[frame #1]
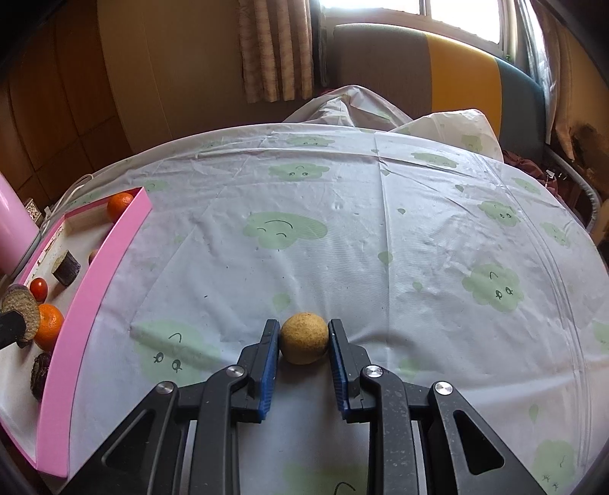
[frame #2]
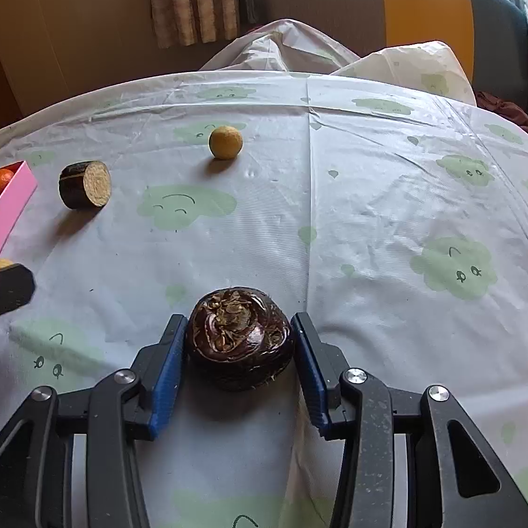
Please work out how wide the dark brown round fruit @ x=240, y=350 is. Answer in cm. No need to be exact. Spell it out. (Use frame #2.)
four centimetres
